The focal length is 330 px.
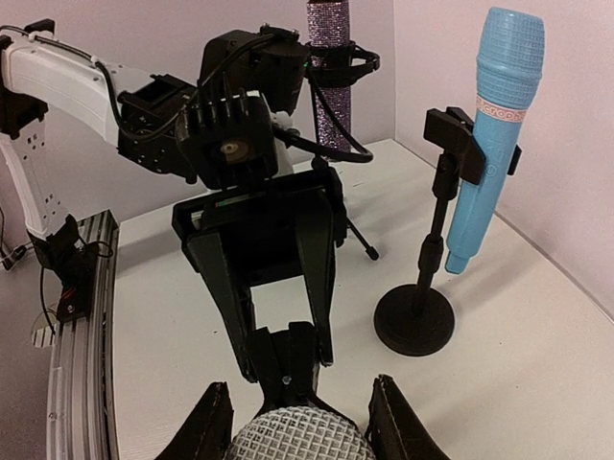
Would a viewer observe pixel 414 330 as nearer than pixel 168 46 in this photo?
Yes

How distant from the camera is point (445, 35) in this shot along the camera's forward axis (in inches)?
20.94

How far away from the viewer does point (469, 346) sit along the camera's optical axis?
0.372 meters

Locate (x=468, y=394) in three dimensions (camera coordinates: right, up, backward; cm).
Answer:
(19.9, -19.4, -32.3)

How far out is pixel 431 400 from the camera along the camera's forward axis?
32.9 centimetres

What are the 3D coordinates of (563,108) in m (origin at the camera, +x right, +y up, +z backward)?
(0.396, 0.184, -0.363)

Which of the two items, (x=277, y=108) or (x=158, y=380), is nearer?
(x=277, y=108)

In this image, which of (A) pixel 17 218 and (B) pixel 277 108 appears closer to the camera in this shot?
(B) pixel 277 108

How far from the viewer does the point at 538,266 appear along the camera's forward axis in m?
0.444

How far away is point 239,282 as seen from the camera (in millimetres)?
167

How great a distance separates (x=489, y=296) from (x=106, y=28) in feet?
2.587

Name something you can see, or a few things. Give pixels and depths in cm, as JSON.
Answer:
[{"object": "purple microphone", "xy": [341, 103], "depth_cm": 32.9}, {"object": "blue microphone", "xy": [491, 115], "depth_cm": 18.1}]

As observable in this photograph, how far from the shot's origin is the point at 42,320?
1.526ft

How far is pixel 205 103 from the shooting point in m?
0.109

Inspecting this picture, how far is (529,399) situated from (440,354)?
0.439 feet

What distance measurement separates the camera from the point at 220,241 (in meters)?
0.167

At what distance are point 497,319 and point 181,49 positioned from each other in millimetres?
702

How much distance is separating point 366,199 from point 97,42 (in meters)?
0.606
